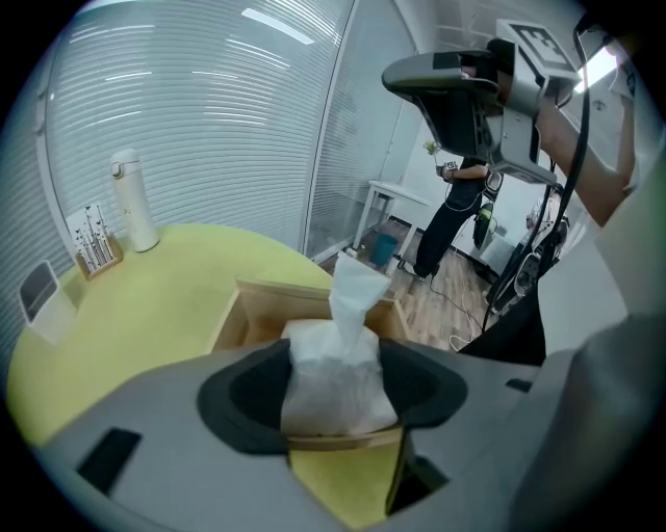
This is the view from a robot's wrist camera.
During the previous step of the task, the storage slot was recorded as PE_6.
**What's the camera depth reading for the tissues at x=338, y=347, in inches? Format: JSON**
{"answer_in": 3.3}

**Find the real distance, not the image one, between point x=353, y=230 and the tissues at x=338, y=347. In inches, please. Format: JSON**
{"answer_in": 60.2}

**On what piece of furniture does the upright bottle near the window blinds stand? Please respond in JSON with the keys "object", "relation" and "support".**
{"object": "bottle", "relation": "on", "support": "table"}

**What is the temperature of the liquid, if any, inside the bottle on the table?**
The temperature of any liquid inside the bottle cannot be determined from the photograph.

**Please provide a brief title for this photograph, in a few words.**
Robotic gripper above a tissue pack

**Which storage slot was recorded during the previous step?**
The storage slot recorded during the previous step was PE_6.

